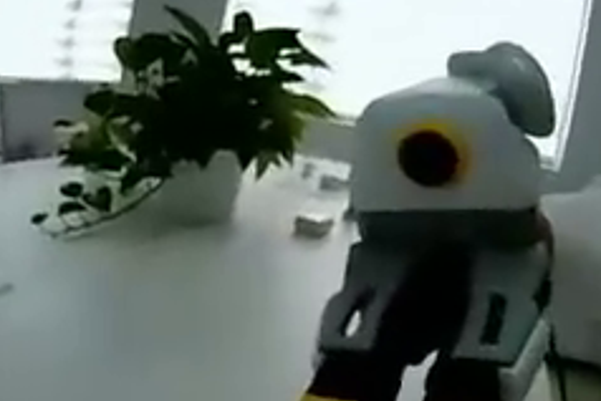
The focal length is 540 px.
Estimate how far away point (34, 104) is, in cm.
146.2
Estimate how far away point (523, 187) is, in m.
0.194
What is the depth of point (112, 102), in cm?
77.6
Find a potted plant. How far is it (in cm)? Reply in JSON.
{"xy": [205, 107], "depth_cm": 81.2}
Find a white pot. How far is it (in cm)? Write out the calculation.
Location: (200, 195)
Opposite edges: (162, 187), (238, 187)
Apparent span = 238 - 162 = 76 px
Physical span ≈ 12.9 cm
Depth = focal length · physical span / apparent span = 540 · 12.9 / 76 = 91.7 cm
